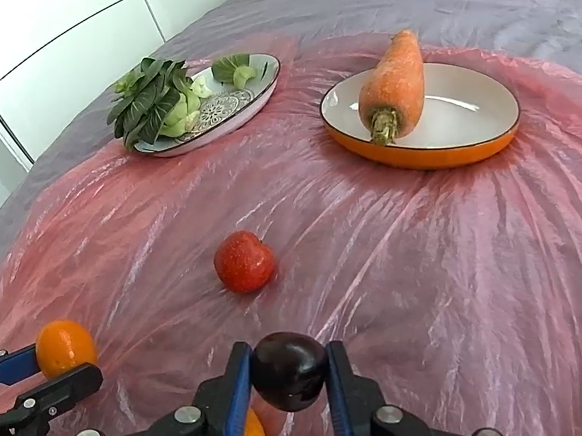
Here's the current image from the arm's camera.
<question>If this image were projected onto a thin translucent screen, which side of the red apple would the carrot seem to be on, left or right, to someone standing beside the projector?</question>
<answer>right</answer>
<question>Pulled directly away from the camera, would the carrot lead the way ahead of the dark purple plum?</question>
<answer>yes</answer>
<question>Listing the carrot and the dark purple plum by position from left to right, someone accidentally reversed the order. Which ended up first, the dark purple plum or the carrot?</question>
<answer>the carrot</answer>
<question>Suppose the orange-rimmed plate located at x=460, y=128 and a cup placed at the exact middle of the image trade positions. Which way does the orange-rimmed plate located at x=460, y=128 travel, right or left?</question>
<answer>left</answer>
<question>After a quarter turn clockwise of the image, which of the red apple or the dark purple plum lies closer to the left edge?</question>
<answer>the dark purple plum</answer>
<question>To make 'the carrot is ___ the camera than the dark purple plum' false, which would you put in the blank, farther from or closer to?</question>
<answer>closer to</answer>
